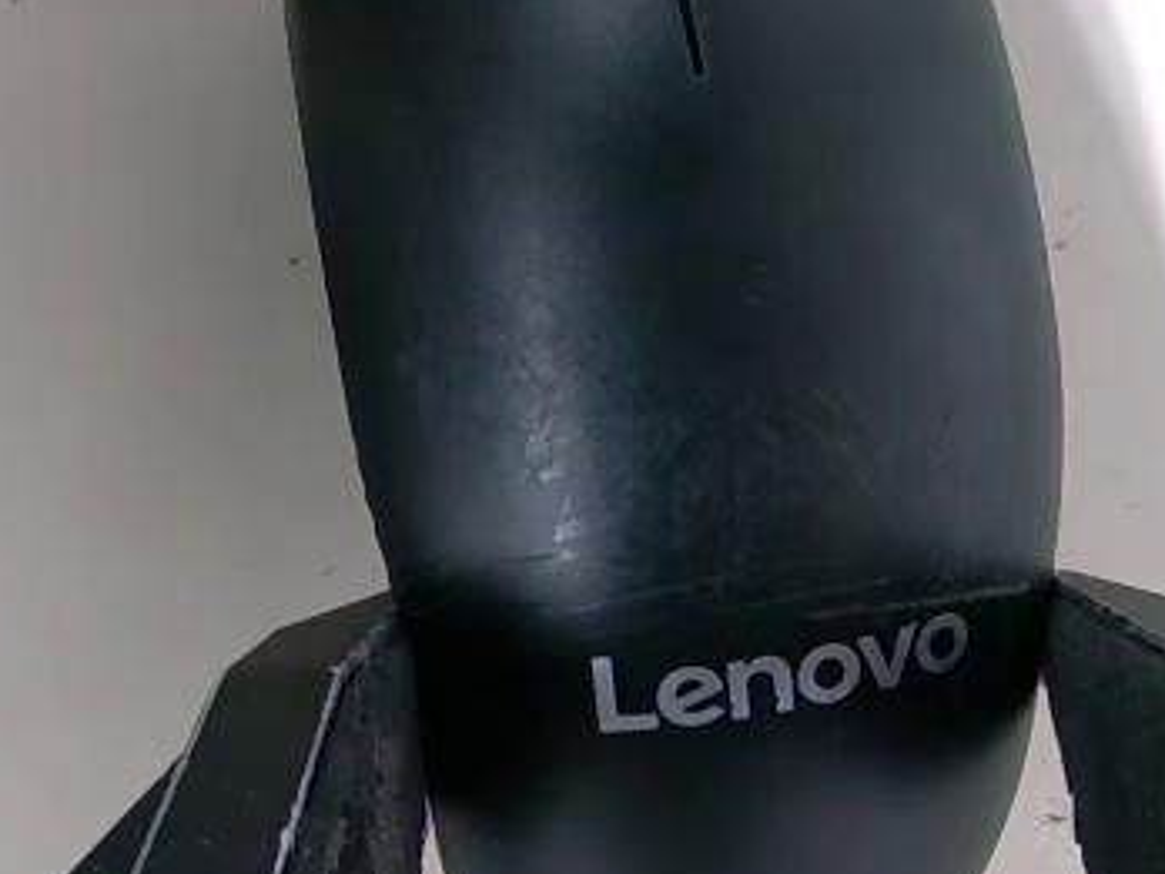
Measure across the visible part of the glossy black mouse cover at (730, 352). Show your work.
Actual size ≈ 5.2 cm
Opposite edges: (348, 410), (1050, 305)
Apparent size = √((1050 − 348)² + (410 − 305)²) = 710 px
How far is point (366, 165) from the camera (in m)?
0.092
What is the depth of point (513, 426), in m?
0.086
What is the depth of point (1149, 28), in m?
0.148
